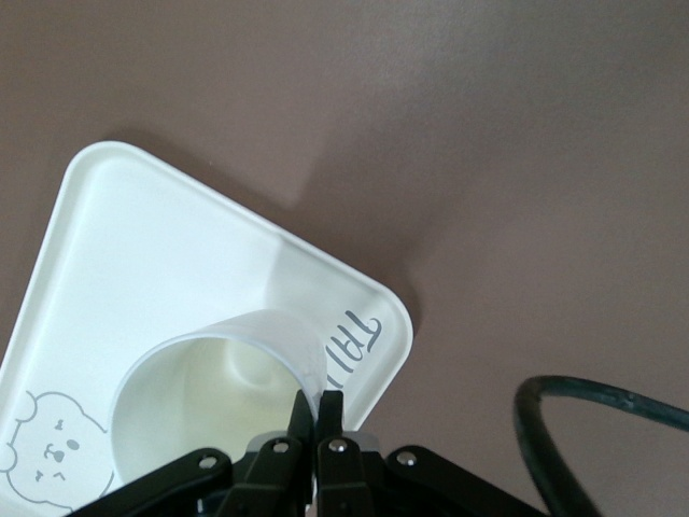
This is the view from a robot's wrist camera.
cup wall pixel = (216,381)
the spot at pixel (380,345) range from camera = 25 cm
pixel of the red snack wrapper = no red snack wrapper in view
the spot at pixel (652,348) z distance from camera = 24 cm
the tray at (141,248) camera range = 25 cm
